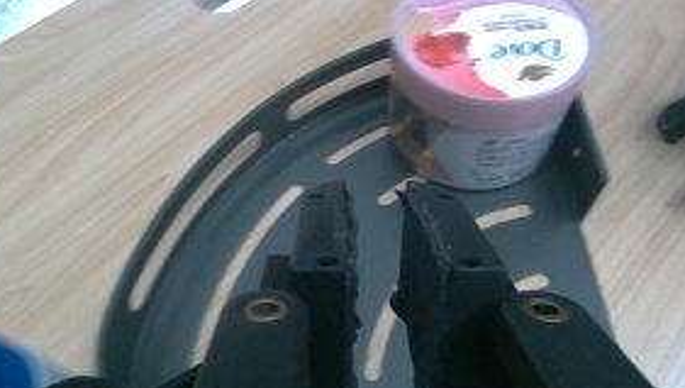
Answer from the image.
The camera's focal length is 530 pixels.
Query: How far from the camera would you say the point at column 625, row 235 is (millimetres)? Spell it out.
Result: two hundred seventy-six millimetres
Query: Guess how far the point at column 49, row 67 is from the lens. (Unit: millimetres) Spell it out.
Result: three hundred sixty-one millimetres
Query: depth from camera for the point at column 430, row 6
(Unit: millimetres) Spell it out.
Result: two hundred seventy-one millimetres
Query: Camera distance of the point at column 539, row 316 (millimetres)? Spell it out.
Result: seventy-three millimetres
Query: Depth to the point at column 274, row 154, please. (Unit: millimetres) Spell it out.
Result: three hundred four millimetres
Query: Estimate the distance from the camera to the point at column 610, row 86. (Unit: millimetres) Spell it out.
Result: three hundred thirty-seven millimetres
